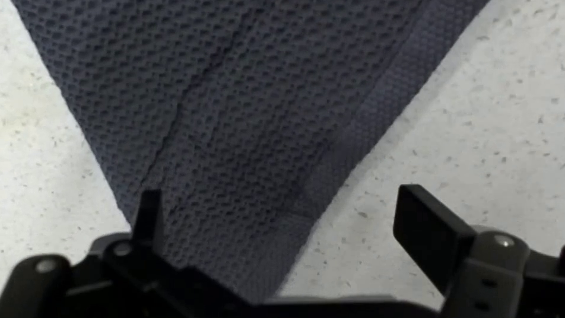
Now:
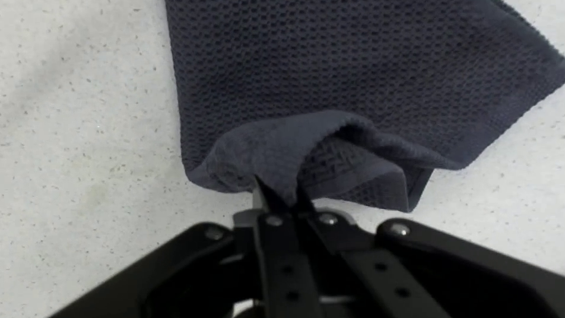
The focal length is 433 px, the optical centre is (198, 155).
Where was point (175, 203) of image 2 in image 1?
[76, 162]
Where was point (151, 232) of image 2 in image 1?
[64, 211]
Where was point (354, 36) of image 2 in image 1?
out of view
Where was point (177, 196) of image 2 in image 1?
[74, 149]
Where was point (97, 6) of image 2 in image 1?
out of view
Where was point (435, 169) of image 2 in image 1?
[482, 11]
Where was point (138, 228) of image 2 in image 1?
[46, 208]
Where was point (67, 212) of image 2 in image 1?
out of view
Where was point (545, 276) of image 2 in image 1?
on the gripper
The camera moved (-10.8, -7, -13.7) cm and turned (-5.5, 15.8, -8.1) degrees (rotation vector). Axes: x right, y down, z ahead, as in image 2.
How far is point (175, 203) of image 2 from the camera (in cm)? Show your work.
In image 1: (76, 162)
Lens distortion: small
Corrected for the turn = (76, 162) rotated by (5.5, -15.8, 8.1) degrees = (-65, 90)
Parallax in x = -65 - 175 = -240 px
Pixels from centre = -65 - 198 = -263 px
Depth = (focal length * move right - pixels from centre * move ahead) / parallax = (433 * (-10.8) - (-263) * (-13.7)) / (-240) = (-4676.4 - 3603.1) / (-240) = -8279.5 / (-240) = 34.5 cm
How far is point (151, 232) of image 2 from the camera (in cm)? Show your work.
In image 1: (64, 211)
Lens distortion: small
Corrected for the turn = (64, 211) rotated by (5.5, -15.8, 8.1) degrees = (-86, 143)
Parallax in x = -86 - 151 = -237 px
Pixels from centre = -86 - 198 = -284 px
Depth = (focal length * move right - pixels from centre * move ahead) / parallax = (433 * (-10.8) - (-284) * (-13.7)) / (-237) = (-4676.4 - 3890.8) / (-237) = -8567.2 / (-237) = 36.1 cm
